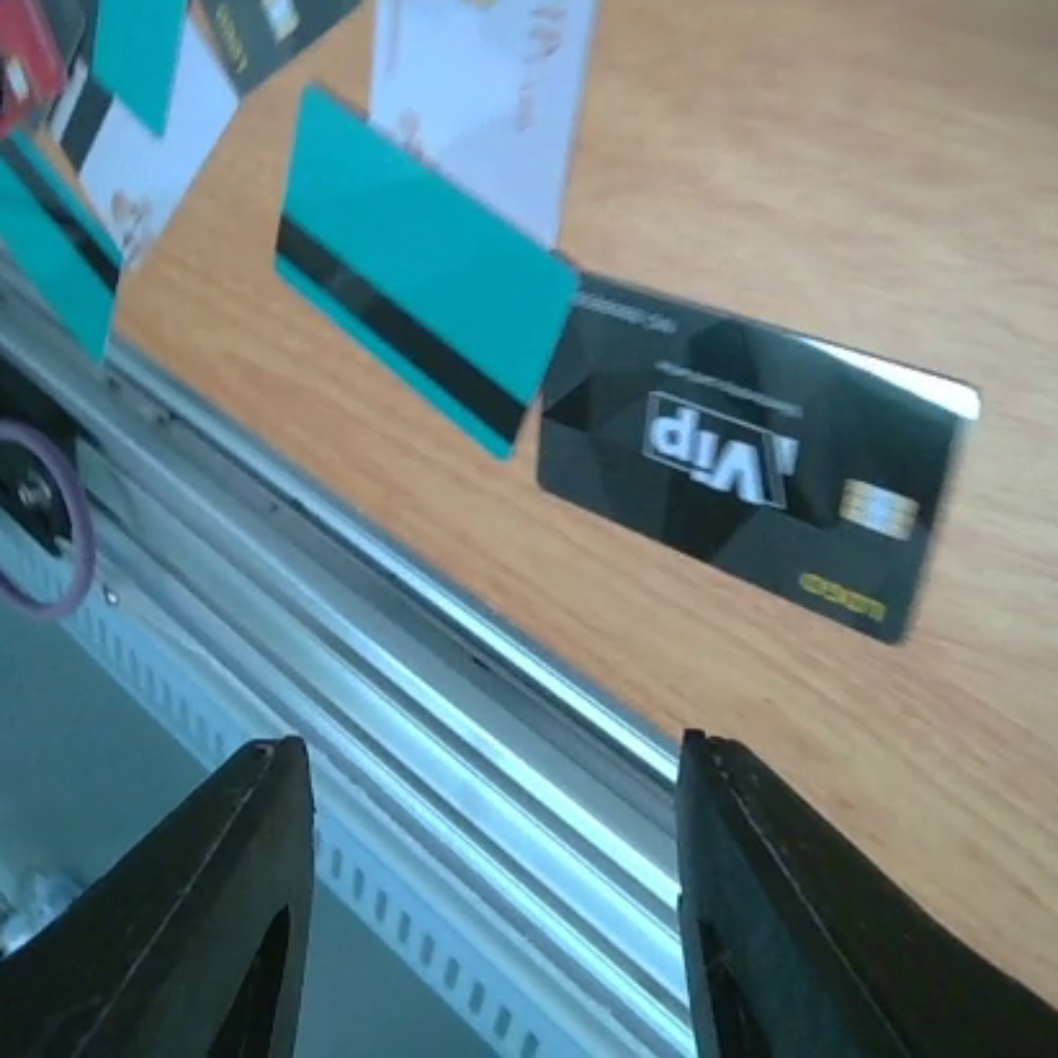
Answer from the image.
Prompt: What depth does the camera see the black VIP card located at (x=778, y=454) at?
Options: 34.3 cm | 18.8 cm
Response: 18.8 cm

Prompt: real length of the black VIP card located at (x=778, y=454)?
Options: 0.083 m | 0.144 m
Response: 0.083 m

